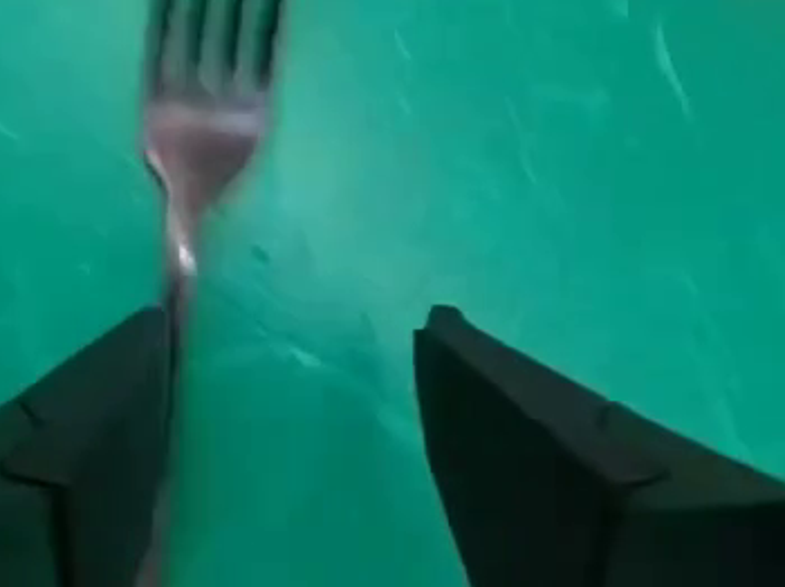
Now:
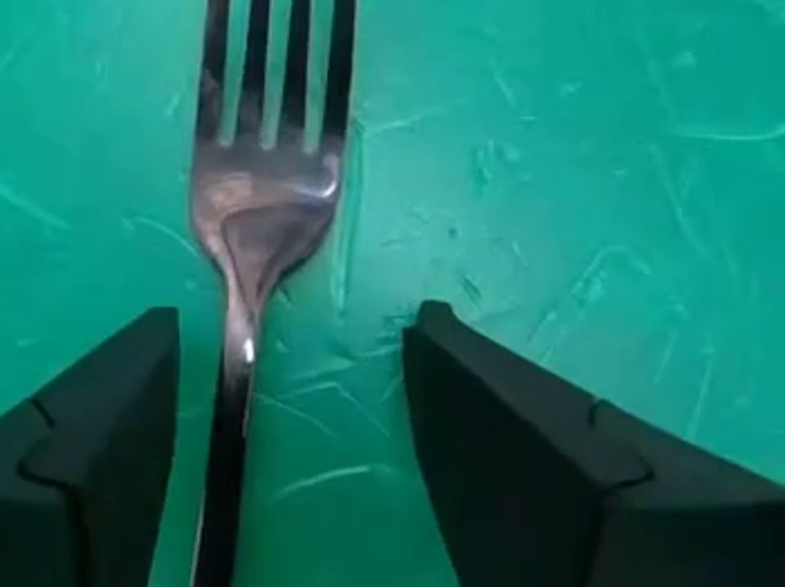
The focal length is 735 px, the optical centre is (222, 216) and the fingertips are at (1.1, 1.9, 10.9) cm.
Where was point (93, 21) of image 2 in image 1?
out of view
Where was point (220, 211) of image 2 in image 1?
[164, 135]
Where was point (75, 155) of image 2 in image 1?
[28, 74]
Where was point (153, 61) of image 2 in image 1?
out of view
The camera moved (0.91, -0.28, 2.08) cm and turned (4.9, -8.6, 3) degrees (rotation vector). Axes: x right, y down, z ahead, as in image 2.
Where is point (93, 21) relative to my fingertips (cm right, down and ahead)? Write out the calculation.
Same point in image 1: out of view, so can't triangulate
Estimated depth ≈ 13.1 cm
Right of the camera = (x - centre x) · depth / focal length = (93 - 222) · 13.1 / 735 = -2.3 cm
Down from the camera = (y - centre y) · depth / focal length = (21 - 216) · 13.1 / 735 = -3.5 cm
Offset = (right, down, depth) - fingertips = (-2.3, -3.5, 13.1) - (1.1, 1.9, 10.9) = (-3.4, -5.4, 2.2) cm
Between the fingers? no
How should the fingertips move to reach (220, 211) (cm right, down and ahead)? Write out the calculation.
Same point in image 1: (164, 135)
Lens distortion: small
Corrected for the turn = (164, 135) rotated by (-4.9, 8.6, -3) degrees = (272, 199)
Parallax in x = 272 - 220 = 52 px
Pixels from centre = 272 - 222 = 50 px
Depth = (focal length · move right - pixels from centre · move ahead) / parallax = (735 · 0.91 - 50 · 2.08) / 52 = (668.85 - 104) / 52 = 564.85 / 52 = 10.9 cm
Right of the camera = (x - centre x) · depth / focal length = (220 - 222) · 10.9 / 735 = 0.0 cm
Down from the camera = (y - centre y) · depth / focal length = (211 - 216) · 10.9 / 735 = -0.1 cm
Offset = (right, down, depth) - fingertips = (0.0, -0.1, 10.9) - (1.1, 1.9, 10.9) = (-1.1, -2.0, 0.0) cm
Between the fingers? no
